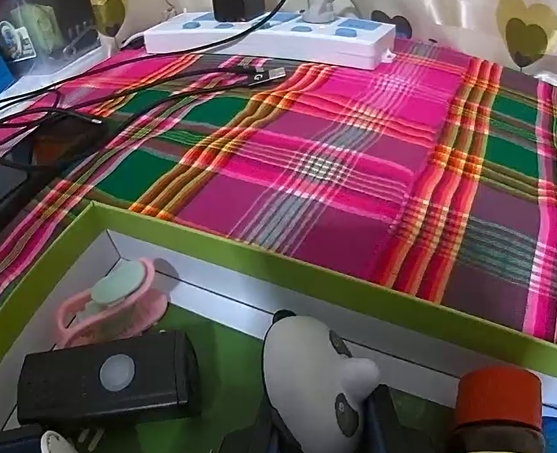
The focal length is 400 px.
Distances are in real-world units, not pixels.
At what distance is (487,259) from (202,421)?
5.30 inches

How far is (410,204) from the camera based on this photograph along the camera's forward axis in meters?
0.186

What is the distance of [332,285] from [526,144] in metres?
0.199

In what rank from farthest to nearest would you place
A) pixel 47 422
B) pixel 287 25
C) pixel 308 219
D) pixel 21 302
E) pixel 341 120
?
pixel 287 25
pixel 341 120
pixel 308 219
pixel 21 302
pixel 47 422

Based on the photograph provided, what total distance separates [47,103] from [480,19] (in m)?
0.422

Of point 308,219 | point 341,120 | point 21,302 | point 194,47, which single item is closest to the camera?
point 21,302

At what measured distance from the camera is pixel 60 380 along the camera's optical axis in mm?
110

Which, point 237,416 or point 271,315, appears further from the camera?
point 271,315

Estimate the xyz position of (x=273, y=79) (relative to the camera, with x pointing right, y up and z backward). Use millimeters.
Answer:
(-6, 114, -298)

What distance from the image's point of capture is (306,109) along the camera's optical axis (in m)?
0.260

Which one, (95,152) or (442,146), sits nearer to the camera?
(442,146)

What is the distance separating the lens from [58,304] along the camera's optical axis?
14.5 cm

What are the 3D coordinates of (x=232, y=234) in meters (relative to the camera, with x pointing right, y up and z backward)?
(-0.021, -0.004, -0.181)

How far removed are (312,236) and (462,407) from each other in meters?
0.100

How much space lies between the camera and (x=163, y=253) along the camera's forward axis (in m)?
0.150

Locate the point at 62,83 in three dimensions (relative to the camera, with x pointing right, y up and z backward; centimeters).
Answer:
(-24.3, 16.8, -38.5)

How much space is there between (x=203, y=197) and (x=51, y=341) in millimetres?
101

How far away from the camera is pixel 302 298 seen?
0.129 metres

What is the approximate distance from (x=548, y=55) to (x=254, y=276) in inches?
14.23

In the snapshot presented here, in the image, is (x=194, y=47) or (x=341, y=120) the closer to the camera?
(x=341, y=120)

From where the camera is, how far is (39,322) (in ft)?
0.447

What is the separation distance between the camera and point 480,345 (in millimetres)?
105

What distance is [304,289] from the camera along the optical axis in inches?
4.99
